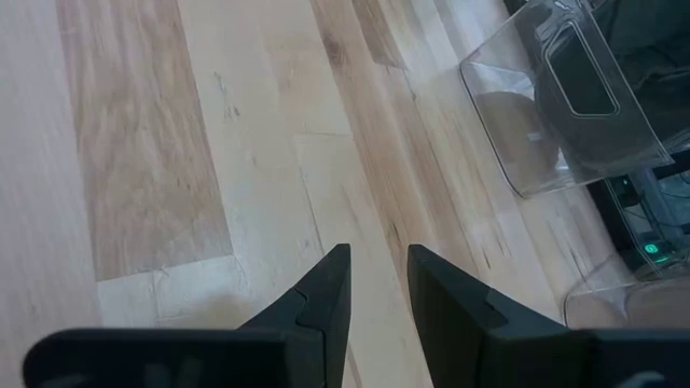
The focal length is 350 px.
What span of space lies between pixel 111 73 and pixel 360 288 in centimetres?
14.3

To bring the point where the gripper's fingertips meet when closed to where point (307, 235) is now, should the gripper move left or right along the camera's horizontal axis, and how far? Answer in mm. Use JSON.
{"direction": "left", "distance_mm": 29}

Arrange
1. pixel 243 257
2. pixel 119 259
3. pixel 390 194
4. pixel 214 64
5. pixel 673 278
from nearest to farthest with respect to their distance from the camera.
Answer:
pixel 119 259
pixel 243 257
pixel 214 64
pixel 390 194
pixel 673 278

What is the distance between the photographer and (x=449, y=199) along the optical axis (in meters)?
0.251

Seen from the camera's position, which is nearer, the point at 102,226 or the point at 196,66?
the point at 102,226

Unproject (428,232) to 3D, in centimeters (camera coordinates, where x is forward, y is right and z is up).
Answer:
(22.4, 5.2, -2.3)

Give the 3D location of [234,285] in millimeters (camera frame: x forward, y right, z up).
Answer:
(138, -44, -35)

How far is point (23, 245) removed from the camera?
104 mm

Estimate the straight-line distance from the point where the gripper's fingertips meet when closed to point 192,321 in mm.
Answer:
72

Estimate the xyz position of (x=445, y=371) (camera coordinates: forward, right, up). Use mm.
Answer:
(75, 21, -38)

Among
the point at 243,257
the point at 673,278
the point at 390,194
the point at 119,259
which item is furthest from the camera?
the point at 673,278

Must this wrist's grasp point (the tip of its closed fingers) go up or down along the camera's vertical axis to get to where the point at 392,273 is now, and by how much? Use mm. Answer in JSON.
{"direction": "down", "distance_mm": 24}

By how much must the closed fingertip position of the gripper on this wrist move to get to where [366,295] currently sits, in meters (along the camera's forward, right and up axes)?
(0.067, -0.001, -0.031)

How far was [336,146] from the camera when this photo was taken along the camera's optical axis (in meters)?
0.200

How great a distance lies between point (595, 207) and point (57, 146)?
0.548 m

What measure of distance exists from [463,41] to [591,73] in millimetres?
155

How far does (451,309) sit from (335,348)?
2.4 centimetres

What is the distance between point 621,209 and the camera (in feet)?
1.481

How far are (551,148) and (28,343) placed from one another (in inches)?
13.05

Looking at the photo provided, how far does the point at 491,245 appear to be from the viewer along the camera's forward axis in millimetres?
265

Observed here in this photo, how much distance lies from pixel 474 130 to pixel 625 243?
0.300m

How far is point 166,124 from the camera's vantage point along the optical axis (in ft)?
0.470

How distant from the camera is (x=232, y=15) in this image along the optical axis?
18.5cm

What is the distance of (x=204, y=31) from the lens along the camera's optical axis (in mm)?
171

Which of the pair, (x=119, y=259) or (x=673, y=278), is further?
(x=673, y=278)

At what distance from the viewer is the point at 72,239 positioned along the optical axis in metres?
0.111

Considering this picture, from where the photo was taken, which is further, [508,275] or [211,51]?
[508,275]
